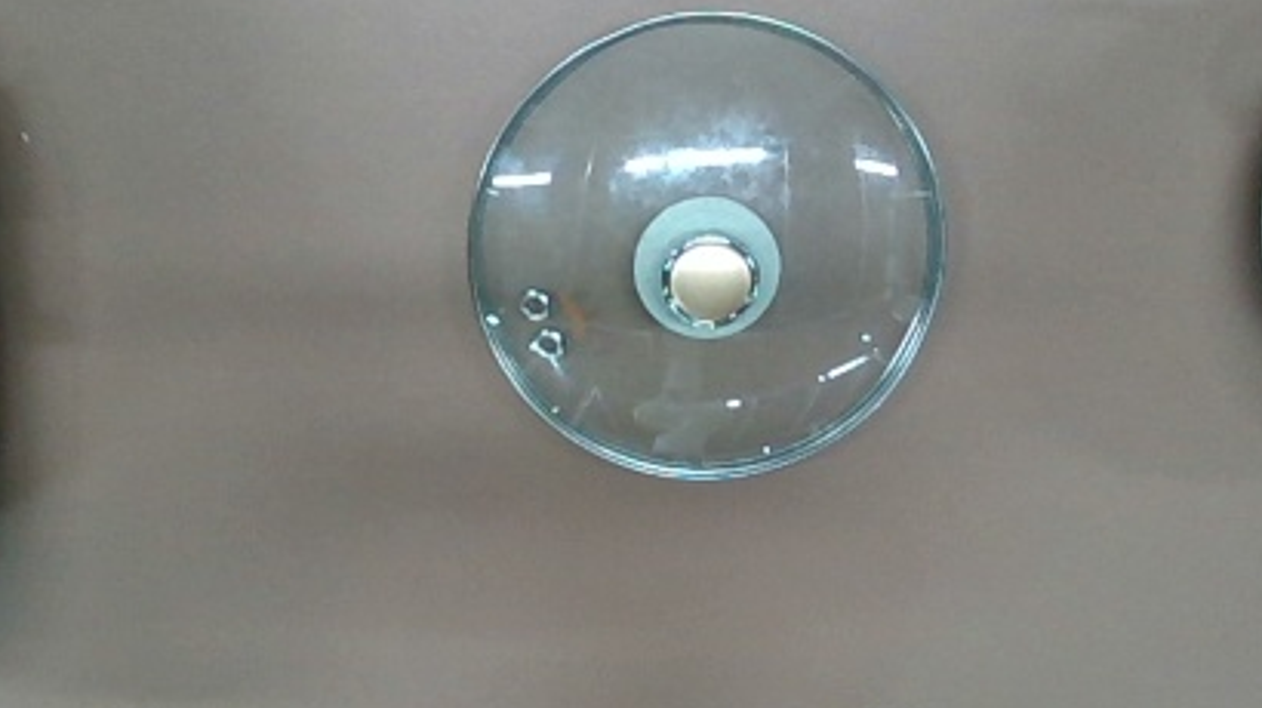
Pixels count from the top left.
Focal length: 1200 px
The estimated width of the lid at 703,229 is 23.5 centimeters.
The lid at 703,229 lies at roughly 55.5 centimeters from the camera.
